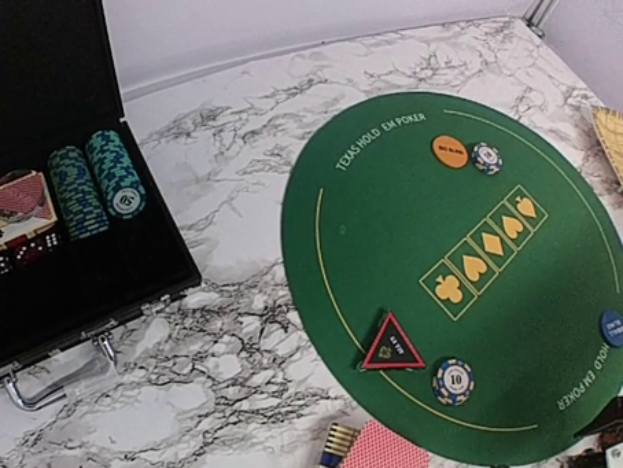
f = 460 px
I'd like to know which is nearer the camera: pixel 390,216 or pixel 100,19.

Pixel 100,19.

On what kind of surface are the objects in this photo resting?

The objects are resting on a white surface with dark, marble-like veining.

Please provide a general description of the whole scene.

A green Texas Hold'em poker mat lies on a marble-patterned surface, with a few chips, round markers and a black triangular marker with a red border placed on it. To the left is an open black case holding stacks of chips, playing cards and red dice. Parts of other items, including a patterned red card back, are visible along the lower edge.

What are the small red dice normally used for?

Dice are normally rolled to produce random numbers in games.

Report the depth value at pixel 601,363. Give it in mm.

About 464 millimeters.

